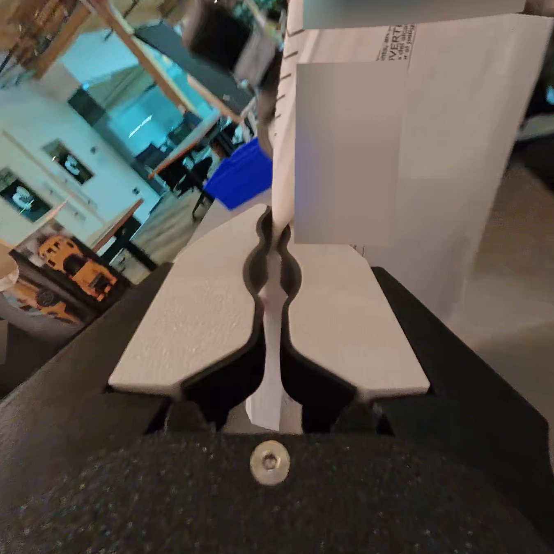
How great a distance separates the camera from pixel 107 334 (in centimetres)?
7.5

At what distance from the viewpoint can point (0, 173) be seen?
4496 mm

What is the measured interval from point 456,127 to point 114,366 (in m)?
0.129

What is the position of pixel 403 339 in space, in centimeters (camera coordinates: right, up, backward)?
(2.8, -1.3, -7.6)

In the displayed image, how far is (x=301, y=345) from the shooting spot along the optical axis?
0.074 metres

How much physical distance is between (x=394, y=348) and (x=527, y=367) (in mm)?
224

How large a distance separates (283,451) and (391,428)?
2.0cm

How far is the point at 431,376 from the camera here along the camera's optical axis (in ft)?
0.226

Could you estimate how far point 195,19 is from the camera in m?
0.226

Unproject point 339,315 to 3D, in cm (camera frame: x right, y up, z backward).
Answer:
(1.5, -0.8, -8.1)

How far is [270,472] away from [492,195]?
0.128 meters

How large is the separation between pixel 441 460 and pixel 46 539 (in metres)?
0.055

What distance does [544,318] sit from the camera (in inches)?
9.77

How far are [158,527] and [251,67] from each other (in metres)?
0.315

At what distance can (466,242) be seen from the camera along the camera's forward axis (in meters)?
0.140

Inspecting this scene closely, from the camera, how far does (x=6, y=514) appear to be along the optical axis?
0.051 metres

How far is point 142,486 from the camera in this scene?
0.051 metres

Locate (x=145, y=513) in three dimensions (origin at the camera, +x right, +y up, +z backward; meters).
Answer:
(-0.017, -0.030, -0.048)
